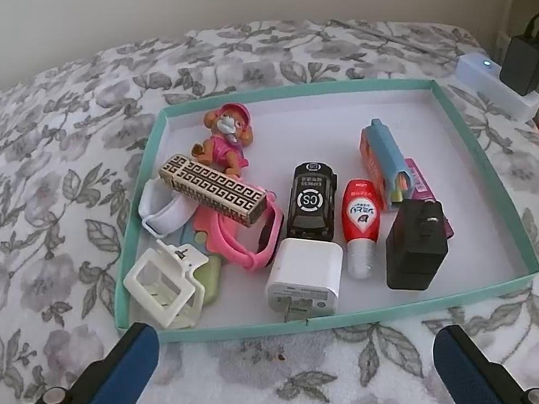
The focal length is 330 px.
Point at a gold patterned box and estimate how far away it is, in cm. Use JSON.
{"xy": [214, 187], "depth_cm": 20.7}
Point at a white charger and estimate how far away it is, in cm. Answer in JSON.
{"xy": [304, 277], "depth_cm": 18.7}
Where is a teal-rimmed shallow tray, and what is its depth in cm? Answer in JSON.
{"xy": [486, 170], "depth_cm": 24.5}
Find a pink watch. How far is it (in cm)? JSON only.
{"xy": [254, 240], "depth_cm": 24.5}
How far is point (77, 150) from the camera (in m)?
0.341
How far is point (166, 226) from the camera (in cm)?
22.9
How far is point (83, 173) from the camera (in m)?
0.316
